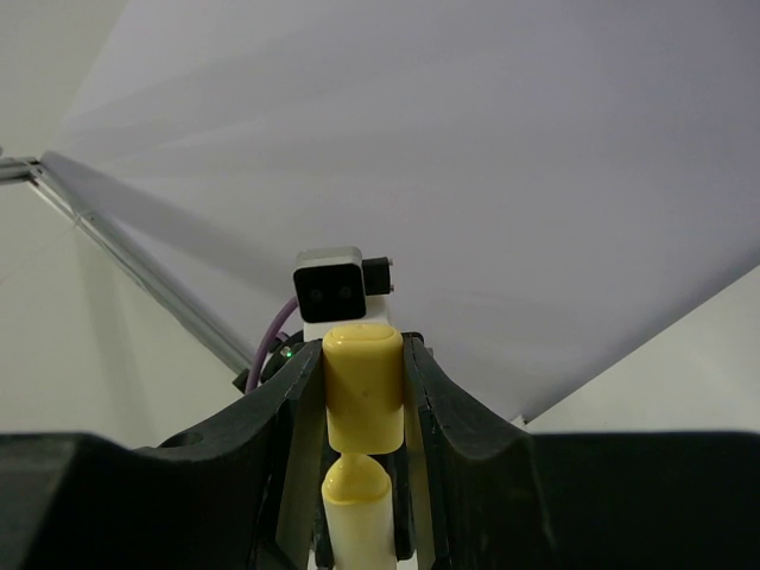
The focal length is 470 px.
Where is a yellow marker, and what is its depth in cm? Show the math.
Location: (362, 353)
Edges: (362, 324), (364, 452)
Apparent size = sqrt((364 - 362)**2 + (452 - 324)**2) = 128 px
True size ~ 3.9 cm
Distance = focal length * true size / apparent size = 470 * 3.9 / 128 = 14.3 cm
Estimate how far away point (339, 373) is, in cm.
13.4
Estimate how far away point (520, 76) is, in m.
0.631
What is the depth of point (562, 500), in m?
0.031
